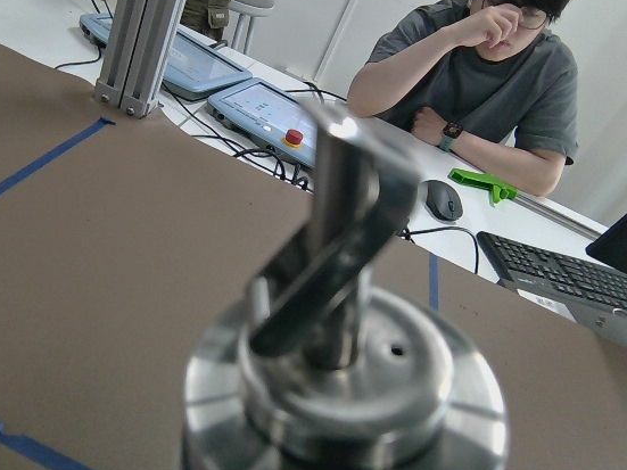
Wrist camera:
the mouse at column 443, row 201 how wide
Answer in inches. Number only.
2.6
distance camera the mouse at column 443, row 201
Answer in inches. Number only.
37.4
What distance separates the keyboard at column 542, row 272 from the camera? Answer in inches. Number only.
34.4
